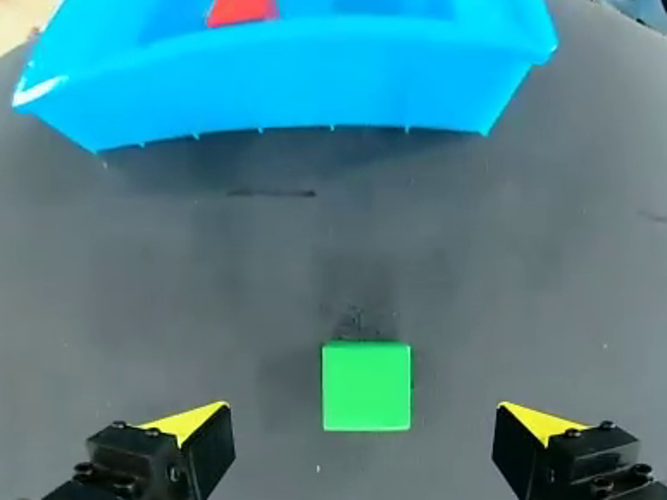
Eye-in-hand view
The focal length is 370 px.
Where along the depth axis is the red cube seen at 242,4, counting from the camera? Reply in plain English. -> In this image, the depth of the red cube seen at 242,4 is roughly 13.0 cm.
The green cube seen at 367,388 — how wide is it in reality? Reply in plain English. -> To grasp the green cube seen at 367,388, the gripper must open about 3.0 cm.
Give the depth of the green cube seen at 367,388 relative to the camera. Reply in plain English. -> The green cube seen at 367,388 is at a depth of 11.6 cm.
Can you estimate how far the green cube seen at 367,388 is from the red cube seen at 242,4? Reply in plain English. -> Measured in 3D, the distance from the red cube seen at 242,4 to the green cube seen at 367,388 is 18.2 cm.
